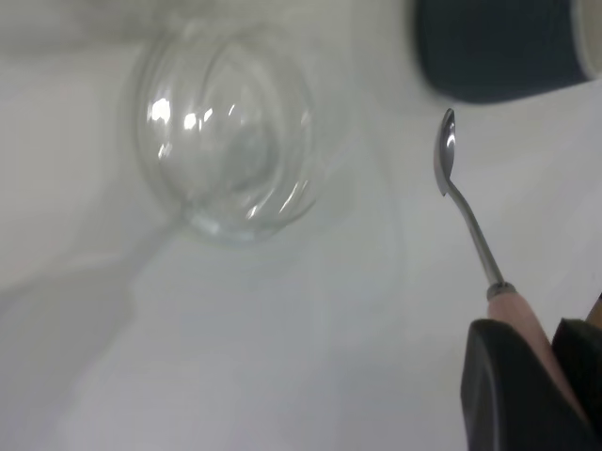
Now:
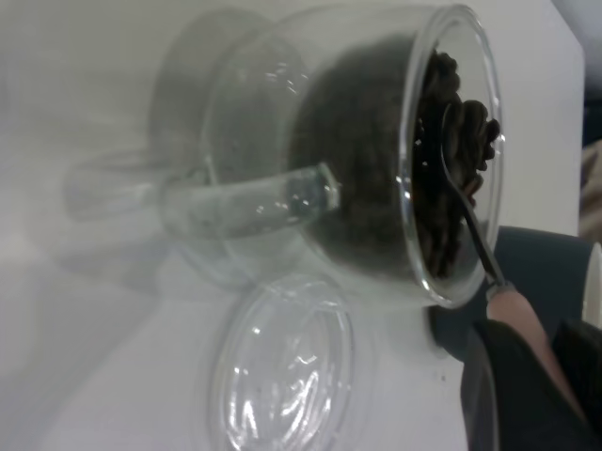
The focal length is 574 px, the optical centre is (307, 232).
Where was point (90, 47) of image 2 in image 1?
out of view
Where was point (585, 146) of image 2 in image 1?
out of view
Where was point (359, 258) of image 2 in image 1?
out of view
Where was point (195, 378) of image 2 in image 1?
[121, 141]
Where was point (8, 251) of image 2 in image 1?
out of view
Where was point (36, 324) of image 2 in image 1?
out of view
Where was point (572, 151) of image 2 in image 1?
out of view
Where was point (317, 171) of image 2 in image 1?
out of view
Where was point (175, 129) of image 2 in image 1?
out of view
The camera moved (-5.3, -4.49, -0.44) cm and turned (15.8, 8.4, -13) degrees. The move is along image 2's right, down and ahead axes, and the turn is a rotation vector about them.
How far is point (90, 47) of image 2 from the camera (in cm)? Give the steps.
Match in image 1: out of view, so can't triangulate
Estimated depth ~ 15.8 cm
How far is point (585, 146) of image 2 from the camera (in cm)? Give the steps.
Match in image 1: out of view, so can't triangulate
Estimated depth ~ 98.0 cm
